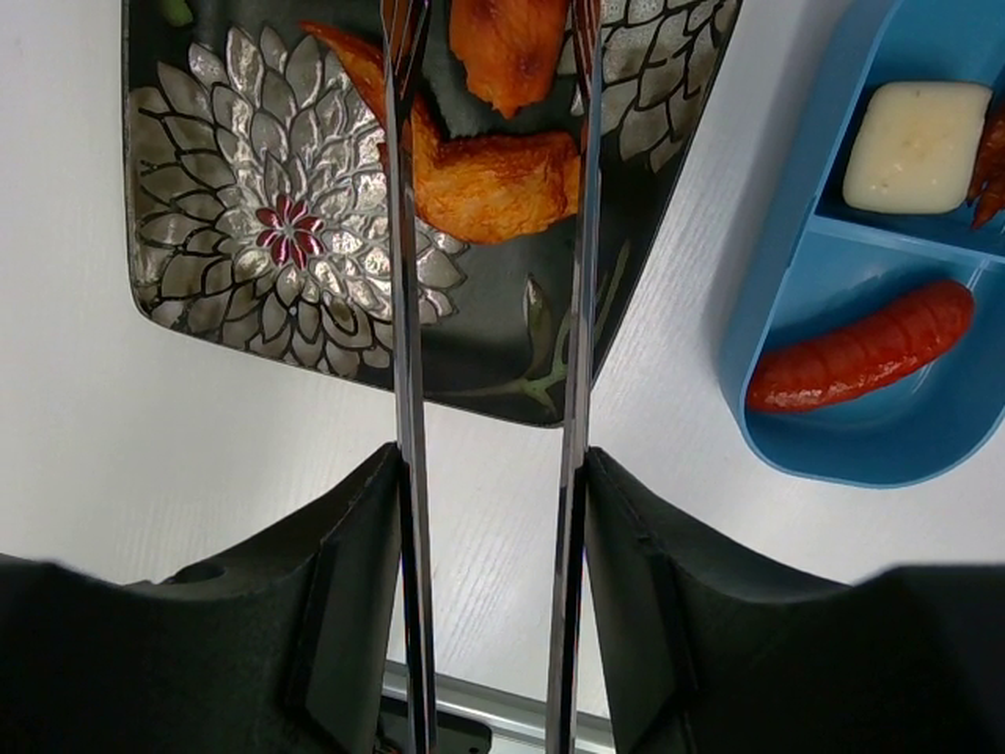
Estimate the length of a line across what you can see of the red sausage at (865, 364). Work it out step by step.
Actual span ≈ 2.7 cm
Edges: (848, 325), (876, 389)
Span in the image = √((876 - 848)² + (389 - 325)²) = 70 px
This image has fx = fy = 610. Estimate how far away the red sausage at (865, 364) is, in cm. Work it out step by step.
Depth = focal length × actual span / span in the image = 610 × 2.7 / 70 = 23.5 cm
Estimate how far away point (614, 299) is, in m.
0.24
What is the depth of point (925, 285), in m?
0.24
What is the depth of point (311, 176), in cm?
23.7
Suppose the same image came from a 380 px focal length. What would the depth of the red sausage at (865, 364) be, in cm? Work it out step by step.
Depth = focal length × actual span / span in the image = 380 × 2.7 / 70 = 14.7 cm
